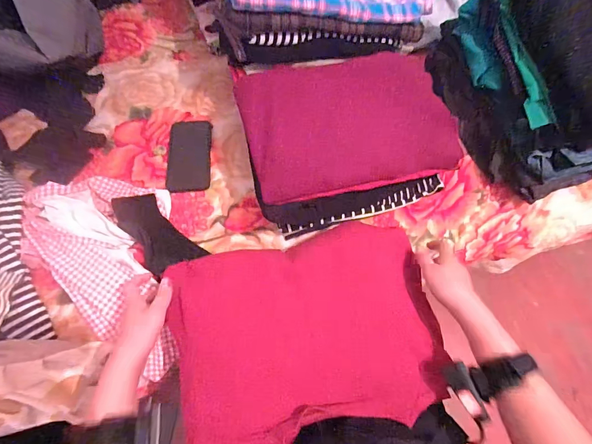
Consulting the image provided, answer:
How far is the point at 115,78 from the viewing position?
782 mm

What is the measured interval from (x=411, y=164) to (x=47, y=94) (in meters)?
0.67

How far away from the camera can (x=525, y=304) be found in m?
1.52

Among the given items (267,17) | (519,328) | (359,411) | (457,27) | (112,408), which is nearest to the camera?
(112,408)

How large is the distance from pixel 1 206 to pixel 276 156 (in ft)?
1.51

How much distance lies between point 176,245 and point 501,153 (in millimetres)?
587

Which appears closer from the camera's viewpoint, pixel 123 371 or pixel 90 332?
pixel 123 371

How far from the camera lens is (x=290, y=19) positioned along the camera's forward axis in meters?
0.53

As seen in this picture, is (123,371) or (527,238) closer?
(123,371)

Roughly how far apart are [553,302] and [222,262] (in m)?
1.55

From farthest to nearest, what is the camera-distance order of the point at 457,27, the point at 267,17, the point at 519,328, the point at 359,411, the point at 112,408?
1. the point at 519,328
2. the point at 457,27
3. the point at 267,17
4. the point at 359,411
5. the point at 112,408

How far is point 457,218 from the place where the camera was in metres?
0.63

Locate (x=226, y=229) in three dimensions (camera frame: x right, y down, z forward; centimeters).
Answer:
(-12.0, 1.2, 59.7)

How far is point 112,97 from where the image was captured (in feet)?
2.50

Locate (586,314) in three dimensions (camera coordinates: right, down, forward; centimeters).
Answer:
(110.5, 35.1, 124.8)

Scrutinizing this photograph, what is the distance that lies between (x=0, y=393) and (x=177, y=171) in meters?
0.41

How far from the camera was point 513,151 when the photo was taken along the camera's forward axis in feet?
1.84

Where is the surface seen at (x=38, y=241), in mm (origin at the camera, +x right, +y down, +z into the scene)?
(-410, 30, 556)

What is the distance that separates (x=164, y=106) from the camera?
0.74m

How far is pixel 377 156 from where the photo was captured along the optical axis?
52.6cm

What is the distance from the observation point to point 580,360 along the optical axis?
3.950 feet

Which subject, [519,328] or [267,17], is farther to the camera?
[519,328]

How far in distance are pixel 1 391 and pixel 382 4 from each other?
805 millimetres
